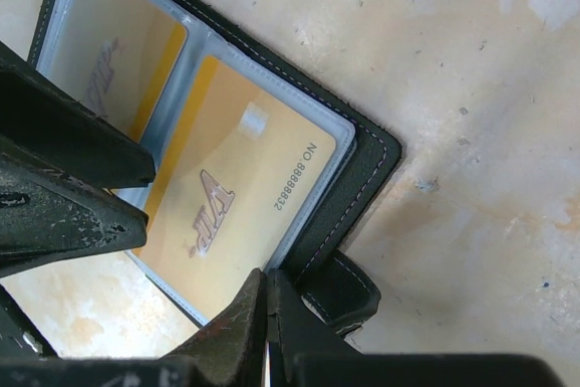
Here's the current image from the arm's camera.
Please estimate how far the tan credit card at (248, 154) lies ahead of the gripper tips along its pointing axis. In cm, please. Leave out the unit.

2.9

